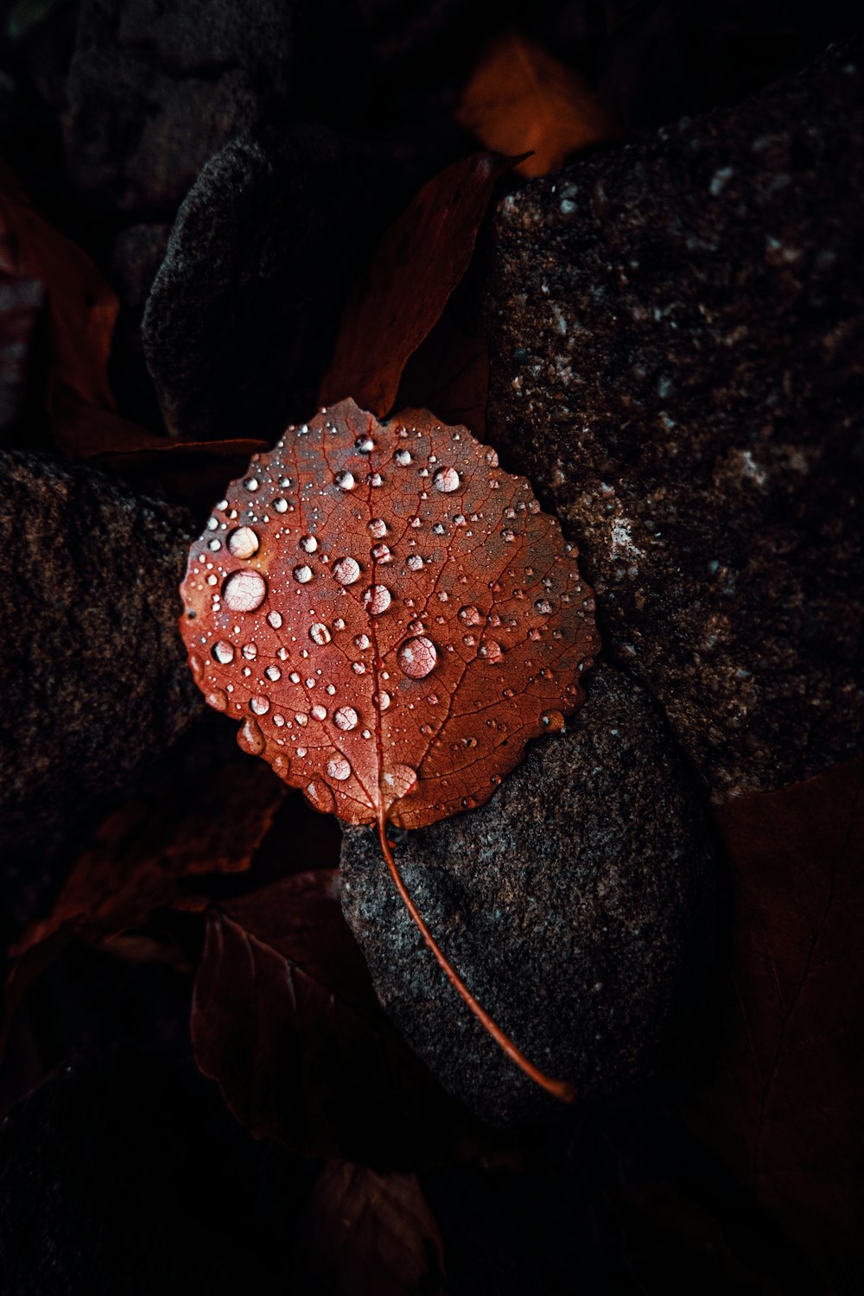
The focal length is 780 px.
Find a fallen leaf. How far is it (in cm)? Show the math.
Pixel: (388, 624)
Edge pixels: (320, 416), (568, 1101)
Size in pixels = √((568 - 320)² + (1101 - 416)²) = 729 px
Actual size ≈ 9.0 cm
Distance = focal length × actual size / size in pixels = 780 × 9.0 / 729 = 9.6 cm
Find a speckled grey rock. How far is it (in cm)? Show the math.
Pixel: (548, 911)
Edge pixels: (447, 1086), (661, 721)
Size in pixels = √((661 - 447)² + (1086 - 721)²) = 423 px
Actual size ≈ 5.5 cm
Distance = focal length × actual size / size in pixels = 780 × 5.5 / 423 = 10.1 cm
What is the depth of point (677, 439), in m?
0.09
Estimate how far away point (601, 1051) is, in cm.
9.9
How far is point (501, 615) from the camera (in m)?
0.10
